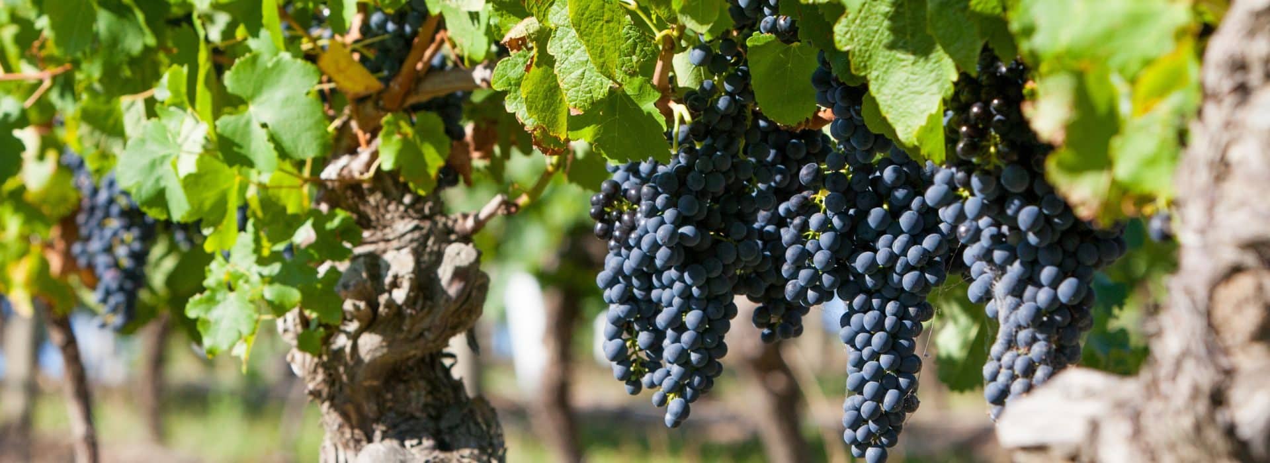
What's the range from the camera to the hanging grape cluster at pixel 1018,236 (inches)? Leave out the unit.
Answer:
32
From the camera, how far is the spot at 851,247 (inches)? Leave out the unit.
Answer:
36
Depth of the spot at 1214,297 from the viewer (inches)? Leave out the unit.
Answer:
26
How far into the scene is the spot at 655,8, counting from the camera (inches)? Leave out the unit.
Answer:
35
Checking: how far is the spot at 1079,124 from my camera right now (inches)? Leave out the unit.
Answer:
27
